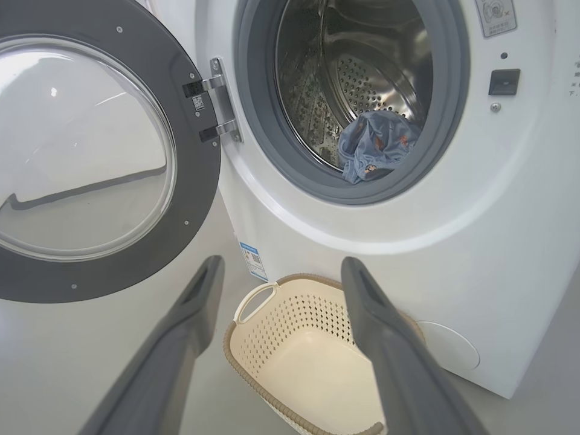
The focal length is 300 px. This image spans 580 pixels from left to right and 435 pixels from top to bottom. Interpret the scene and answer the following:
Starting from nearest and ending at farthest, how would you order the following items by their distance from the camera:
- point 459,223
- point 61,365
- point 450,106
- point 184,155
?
point 450,106 → point 459,223 → point 184,155 → point 61,365

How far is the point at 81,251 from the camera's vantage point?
0.430 m

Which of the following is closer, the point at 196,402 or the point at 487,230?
the point at 487,230

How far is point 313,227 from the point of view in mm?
545

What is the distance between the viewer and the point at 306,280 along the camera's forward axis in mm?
580

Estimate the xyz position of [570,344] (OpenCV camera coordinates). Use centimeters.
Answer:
(49.4, 22.2, 51.4)

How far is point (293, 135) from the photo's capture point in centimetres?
56.8

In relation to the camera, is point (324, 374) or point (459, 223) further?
point (324, 374)

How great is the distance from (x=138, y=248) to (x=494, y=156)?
0.503 m

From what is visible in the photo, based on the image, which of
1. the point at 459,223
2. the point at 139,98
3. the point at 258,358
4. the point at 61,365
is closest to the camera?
the point at 459,223

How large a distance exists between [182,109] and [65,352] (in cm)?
66.1

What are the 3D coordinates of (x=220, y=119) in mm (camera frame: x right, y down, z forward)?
(-125, -170, 527)

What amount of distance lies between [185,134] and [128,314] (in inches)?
21.52

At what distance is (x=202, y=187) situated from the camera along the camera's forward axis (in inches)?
20.70

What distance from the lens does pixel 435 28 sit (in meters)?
0.292

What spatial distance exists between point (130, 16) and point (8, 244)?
1.159ft

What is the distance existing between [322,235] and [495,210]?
26.9 centimetres

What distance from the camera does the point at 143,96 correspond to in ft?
1.410

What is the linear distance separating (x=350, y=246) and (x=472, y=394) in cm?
30.9

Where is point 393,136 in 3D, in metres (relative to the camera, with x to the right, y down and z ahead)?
(0.156, -0.123, 0.472)

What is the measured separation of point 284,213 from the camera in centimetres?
57.0

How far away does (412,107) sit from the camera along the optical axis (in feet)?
2.204

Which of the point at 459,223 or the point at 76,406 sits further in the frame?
the point at 76,406
